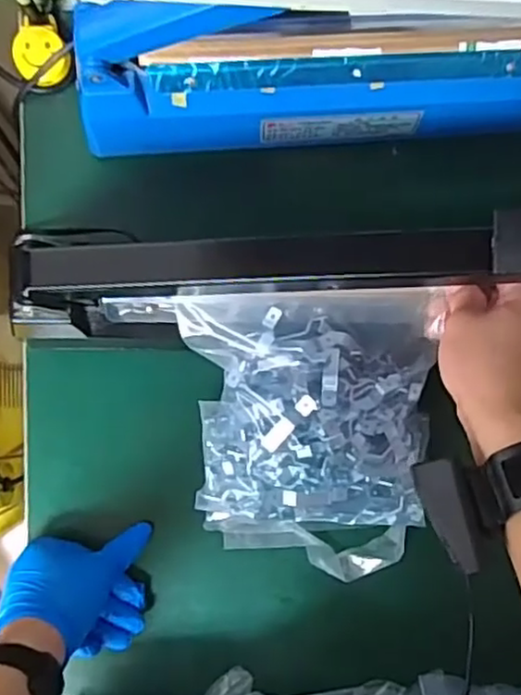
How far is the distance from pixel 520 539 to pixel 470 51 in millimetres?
363

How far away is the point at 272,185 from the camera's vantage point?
1.996 ft

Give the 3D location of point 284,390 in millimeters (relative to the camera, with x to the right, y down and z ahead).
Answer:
(18, 30, 460)

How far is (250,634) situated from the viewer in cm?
55.7

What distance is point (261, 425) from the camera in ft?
1.488

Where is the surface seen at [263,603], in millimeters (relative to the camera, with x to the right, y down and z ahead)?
(3, 216, 560)

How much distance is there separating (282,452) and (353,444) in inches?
1.94

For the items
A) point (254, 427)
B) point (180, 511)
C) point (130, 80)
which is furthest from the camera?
point (180, 511)

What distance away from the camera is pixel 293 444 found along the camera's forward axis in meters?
0.458

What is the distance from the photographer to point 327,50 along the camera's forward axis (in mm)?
510

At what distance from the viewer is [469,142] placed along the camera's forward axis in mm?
577

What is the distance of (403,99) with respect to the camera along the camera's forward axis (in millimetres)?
533

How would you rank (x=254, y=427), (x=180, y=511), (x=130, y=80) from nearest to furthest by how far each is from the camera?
(x=254, y=427)
(x=130, y=80)
(x=180, y=511)

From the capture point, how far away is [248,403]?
0.455 m

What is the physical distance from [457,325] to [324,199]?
0.787ft

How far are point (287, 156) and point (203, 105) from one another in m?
0.099

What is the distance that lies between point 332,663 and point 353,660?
1.7 cm

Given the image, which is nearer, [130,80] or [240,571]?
[130,80]

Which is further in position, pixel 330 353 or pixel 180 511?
pixel 180 511

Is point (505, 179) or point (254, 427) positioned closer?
point (254, 427)

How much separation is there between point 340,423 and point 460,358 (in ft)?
0.324

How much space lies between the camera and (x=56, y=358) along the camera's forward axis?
1.820 feet

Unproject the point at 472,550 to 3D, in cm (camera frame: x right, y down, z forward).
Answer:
(12.0, 11.5, 36.7)
